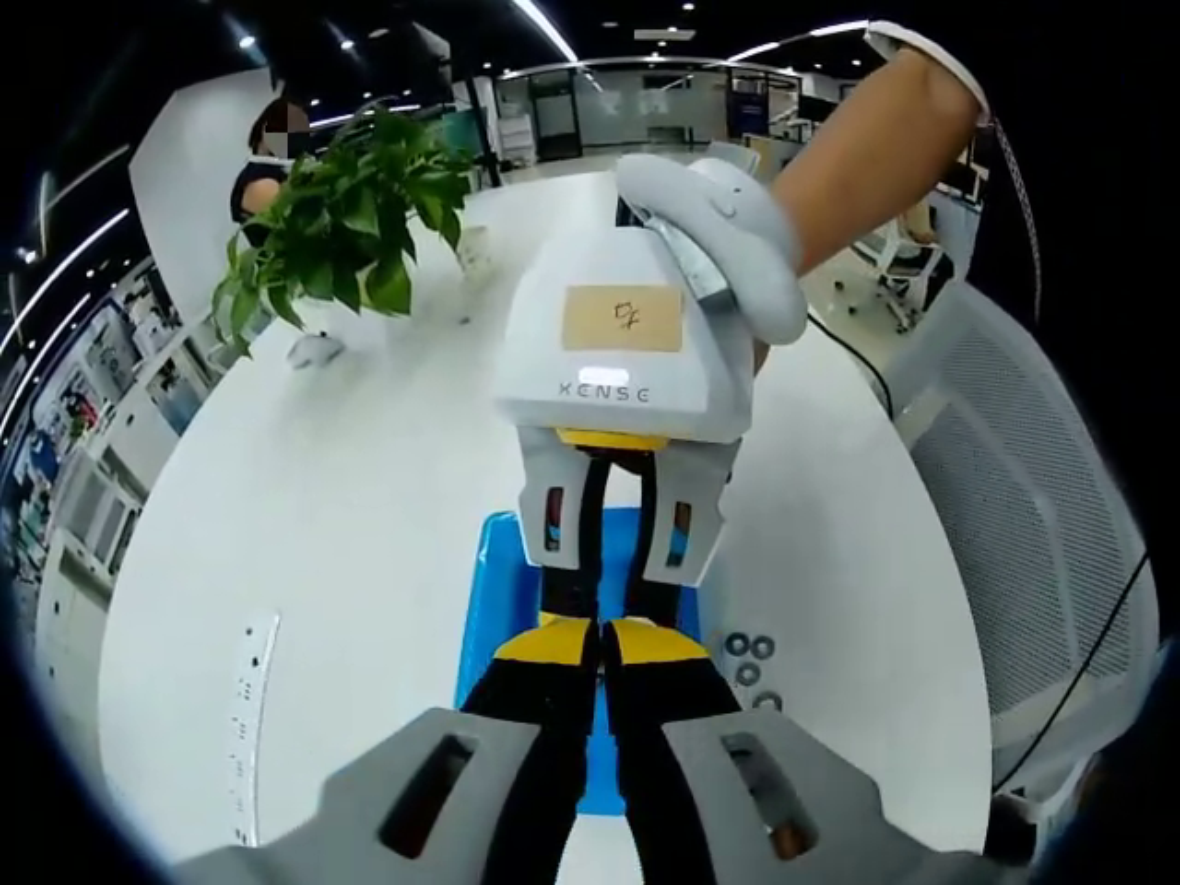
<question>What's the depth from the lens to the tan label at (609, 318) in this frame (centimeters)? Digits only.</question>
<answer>7.9</answer>
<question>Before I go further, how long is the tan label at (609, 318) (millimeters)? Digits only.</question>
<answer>25</answer>
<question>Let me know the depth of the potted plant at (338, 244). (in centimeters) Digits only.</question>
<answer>32.1</answer>
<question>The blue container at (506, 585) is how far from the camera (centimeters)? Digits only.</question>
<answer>23.0</answer>
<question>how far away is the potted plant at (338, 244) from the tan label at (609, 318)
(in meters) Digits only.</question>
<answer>0.426</answer>
